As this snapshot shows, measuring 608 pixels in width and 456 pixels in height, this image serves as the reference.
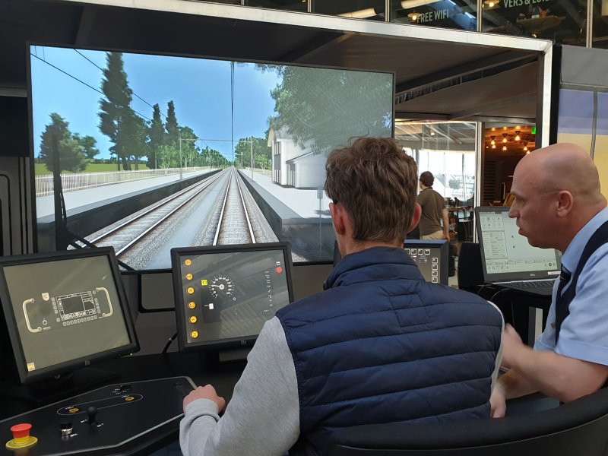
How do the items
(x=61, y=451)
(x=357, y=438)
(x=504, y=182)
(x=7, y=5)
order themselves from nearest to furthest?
(x=357, y=438), (x=61, y=451), (x=7, y=5), (x=504, y=182)

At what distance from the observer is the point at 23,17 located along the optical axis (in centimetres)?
432

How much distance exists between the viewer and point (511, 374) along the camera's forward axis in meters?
1.49

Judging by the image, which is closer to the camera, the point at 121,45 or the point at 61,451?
the point at 61,451

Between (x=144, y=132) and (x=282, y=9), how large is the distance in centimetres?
116

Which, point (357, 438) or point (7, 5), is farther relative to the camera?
point (7, 5)

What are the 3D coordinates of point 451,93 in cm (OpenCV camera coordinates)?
(220, -200, 807)

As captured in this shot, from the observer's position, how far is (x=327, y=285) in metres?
1.09

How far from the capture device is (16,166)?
11.0 ft

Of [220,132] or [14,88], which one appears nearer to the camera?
[220,132]

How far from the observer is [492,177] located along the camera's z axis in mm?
18234

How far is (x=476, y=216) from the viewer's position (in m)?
3.05

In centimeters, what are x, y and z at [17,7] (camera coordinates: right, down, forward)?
(-215, -166, 405)

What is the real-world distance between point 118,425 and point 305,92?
2020mm

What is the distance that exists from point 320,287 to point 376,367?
6.94 feet

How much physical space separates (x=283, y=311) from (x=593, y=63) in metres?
4.13

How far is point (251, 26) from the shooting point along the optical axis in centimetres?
396

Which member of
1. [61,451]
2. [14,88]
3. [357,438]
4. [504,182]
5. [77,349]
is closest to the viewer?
[357,438]

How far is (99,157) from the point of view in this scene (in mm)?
2510

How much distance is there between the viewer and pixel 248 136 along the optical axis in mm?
2832

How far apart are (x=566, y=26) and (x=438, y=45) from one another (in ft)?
3.96

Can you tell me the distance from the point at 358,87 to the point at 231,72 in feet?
2.34

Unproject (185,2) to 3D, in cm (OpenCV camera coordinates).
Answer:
(-61, -116, 279)
